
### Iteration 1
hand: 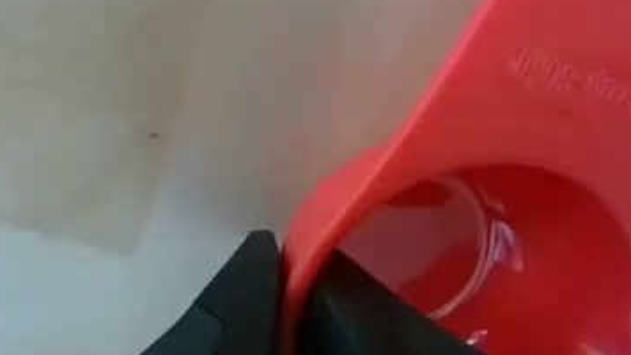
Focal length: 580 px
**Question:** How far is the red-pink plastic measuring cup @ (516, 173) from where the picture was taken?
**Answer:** ~11.0 cm


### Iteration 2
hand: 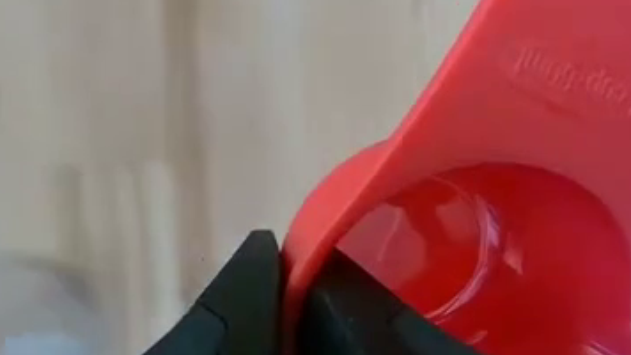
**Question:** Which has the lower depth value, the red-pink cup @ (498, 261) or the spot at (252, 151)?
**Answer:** the red-pink cup @ (498, 261)


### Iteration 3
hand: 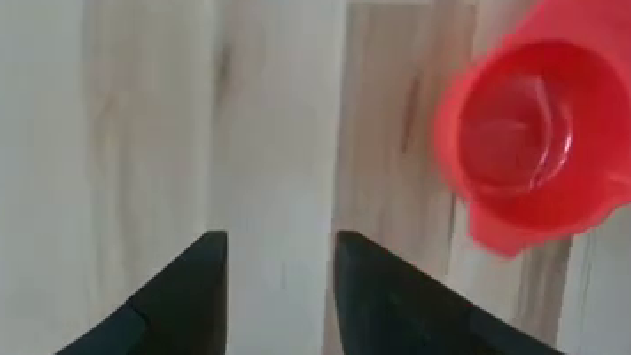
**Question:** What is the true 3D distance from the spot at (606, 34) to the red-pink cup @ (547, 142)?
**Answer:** ~3.9 cm

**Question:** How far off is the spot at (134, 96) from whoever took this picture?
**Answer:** ~18.4 cm

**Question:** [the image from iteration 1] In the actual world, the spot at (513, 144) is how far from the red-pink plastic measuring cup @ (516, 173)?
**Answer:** ~1.1 cm

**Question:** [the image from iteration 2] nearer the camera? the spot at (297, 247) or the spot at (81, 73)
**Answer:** the spot at (297, 247)

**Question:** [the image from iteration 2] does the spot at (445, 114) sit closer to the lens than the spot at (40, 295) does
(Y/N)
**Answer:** Y

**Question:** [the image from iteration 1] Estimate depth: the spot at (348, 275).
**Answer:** ~8.7 cm

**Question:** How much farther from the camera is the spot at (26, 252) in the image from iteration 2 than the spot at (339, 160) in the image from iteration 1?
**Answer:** 6.2 cm

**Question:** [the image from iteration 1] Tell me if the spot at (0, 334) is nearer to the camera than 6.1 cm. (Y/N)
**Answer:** N

